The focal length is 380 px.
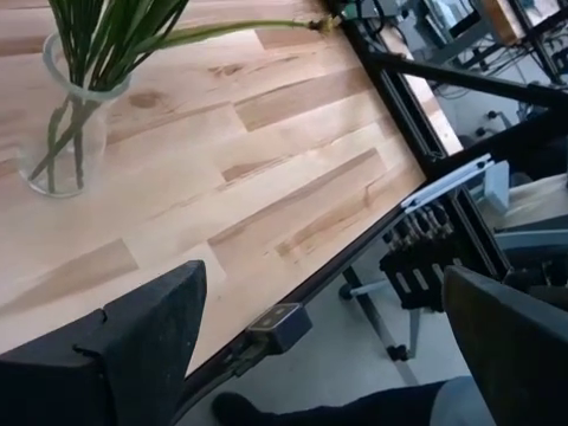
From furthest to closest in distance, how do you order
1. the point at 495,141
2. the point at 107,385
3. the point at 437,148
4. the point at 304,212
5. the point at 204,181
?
the point at 437,148
the point at 495,141
the point at 304,212
the point at 204,181
the point at 107,385

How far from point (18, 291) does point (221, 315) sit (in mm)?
166

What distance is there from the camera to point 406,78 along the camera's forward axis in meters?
0.73

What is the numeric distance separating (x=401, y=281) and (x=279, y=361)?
0.77 m

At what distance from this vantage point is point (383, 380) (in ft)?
5.37

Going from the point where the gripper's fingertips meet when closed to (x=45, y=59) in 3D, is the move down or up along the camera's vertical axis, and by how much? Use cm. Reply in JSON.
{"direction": "up", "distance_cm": 10.2}

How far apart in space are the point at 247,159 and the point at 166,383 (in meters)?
0.38

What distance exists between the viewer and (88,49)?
0.22 m

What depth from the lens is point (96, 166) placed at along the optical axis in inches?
13.64

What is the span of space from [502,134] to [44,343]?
2.062 ft

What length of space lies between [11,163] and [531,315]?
0.36m

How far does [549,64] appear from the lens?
1.51 metres

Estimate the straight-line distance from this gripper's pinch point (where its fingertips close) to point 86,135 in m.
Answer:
0.23

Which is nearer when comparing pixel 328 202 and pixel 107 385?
pixel 107 385

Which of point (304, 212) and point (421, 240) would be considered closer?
point (304, 212)

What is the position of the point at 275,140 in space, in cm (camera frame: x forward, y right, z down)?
(48.5, -1.1, -9.2)

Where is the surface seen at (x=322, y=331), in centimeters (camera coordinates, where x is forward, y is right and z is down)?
(153.0, 15.5, 47.7)

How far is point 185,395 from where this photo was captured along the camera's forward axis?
0.33m

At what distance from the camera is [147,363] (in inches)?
2.90

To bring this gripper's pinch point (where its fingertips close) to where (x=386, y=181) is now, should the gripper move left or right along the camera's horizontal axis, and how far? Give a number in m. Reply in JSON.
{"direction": "right", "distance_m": 0.148}

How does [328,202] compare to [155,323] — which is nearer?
[155,323]

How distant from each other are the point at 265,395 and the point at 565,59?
2.15 meters

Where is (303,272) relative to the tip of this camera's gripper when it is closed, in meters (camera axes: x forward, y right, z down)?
(0.337, 0.010, 0.050)

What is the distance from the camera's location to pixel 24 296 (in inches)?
11.29

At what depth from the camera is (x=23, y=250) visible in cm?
29.5

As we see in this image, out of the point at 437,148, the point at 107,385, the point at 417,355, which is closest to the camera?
the point at 107,385

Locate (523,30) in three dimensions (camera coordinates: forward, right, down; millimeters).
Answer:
(1432, 919, -701)
